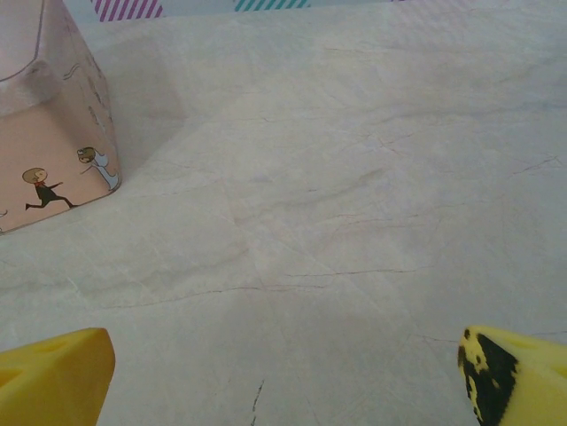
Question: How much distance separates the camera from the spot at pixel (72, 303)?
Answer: 18.2 cm

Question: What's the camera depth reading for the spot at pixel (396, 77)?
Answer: 27.2 cm

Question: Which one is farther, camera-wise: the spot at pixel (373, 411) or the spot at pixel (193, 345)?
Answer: The spot at pixel (193, 345)

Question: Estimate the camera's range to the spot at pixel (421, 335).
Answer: 15.1 cm

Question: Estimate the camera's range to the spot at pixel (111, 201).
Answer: 22.4 cm

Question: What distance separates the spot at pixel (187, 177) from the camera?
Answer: 22.9 cm

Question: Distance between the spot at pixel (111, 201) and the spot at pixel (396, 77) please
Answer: 22.9 cm

